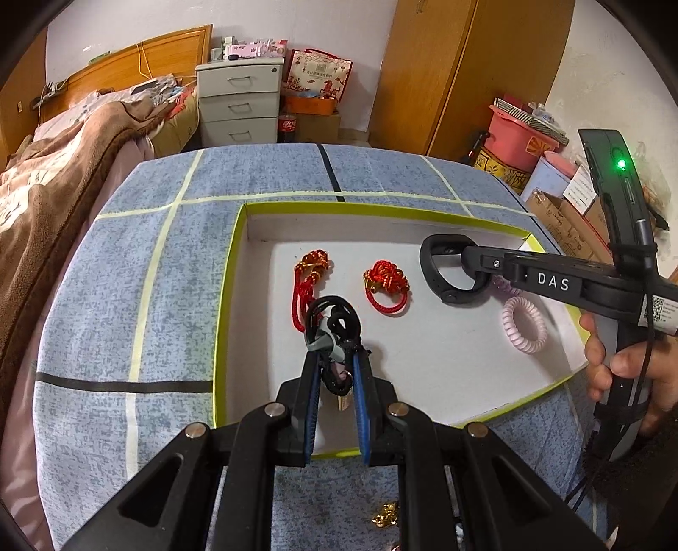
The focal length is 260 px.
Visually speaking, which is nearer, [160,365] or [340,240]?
[160,365]

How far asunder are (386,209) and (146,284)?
0.182m

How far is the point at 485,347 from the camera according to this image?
0.158 metres

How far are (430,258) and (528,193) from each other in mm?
1006

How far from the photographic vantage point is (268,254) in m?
0.178

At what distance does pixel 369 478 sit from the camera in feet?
0.343

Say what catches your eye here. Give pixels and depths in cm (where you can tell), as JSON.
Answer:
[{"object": "small gold trinket", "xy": [386, 515]}, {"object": "white tray", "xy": [424, 365], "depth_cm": 14.5}, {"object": "blue bench", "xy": [127, 297], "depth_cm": 13.7}, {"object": "wooden wardrobe", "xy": [466, 72]}]

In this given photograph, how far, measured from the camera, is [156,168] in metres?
0.236

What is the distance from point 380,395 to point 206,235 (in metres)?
0.171

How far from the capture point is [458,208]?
0.876 feet

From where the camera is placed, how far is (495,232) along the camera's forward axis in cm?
21.1

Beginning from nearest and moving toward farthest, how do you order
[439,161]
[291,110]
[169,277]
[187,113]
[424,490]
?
[424,490] < [169,277] < [439,161] < [187,113] < [291,110]

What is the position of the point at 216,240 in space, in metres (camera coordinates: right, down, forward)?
(-0.090, -0.038, 0.180)

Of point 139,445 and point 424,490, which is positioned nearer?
point 424,490

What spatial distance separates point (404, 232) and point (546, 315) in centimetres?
16.3

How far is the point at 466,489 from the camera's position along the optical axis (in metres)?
0.048

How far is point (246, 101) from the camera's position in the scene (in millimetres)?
900

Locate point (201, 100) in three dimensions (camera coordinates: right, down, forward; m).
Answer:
(-0.604, -0.864, 0.821)
